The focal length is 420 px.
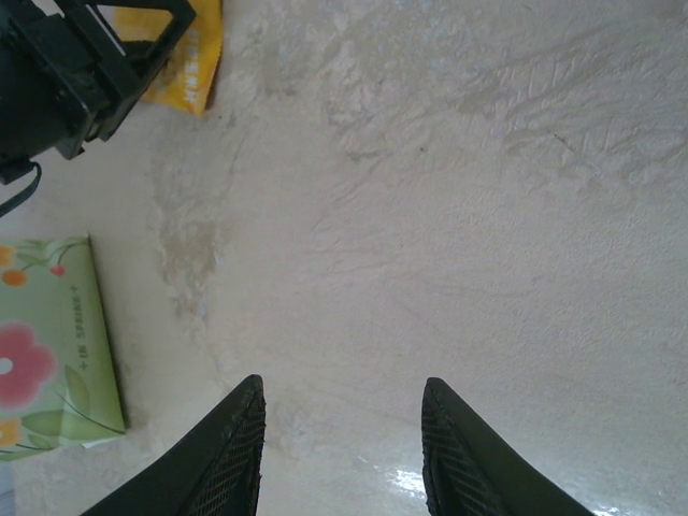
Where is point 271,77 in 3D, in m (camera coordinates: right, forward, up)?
(-0.044, 0.263, 0.111)

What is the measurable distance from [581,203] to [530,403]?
86 mm

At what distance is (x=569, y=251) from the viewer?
6.60 inches

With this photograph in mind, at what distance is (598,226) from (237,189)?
214 mm

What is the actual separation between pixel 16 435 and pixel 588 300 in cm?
40.5

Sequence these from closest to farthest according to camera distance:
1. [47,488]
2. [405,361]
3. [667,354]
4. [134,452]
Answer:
[667,354] < [405,361] < [134,452] < [47,488]

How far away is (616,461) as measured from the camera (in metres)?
0.161

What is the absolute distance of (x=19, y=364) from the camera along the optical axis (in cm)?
33.5

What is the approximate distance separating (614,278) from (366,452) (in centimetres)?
15.4

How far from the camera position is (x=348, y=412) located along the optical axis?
240 mm

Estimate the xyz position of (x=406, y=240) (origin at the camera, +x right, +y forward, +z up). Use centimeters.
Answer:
(3.3, 21.1, 0.8)

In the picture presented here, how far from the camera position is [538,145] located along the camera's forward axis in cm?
17.2

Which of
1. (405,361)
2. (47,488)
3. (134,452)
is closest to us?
(405,361)

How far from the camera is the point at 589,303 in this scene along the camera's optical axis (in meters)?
0.164

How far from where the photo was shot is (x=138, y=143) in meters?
0.366

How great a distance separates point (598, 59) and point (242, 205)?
211 mm

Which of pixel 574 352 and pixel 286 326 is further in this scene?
pixel 286 326

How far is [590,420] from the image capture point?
0.166m

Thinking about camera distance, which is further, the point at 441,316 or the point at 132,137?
the point at 132,137

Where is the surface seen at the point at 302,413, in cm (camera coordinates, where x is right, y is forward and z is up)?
(-2.4, 26.2, -9.8)

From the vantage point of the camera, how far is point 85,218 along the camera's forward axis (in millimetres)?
437

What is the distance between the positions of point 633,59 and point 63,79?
0.818 feet

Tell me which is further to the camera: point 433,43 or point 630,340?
point 433,43
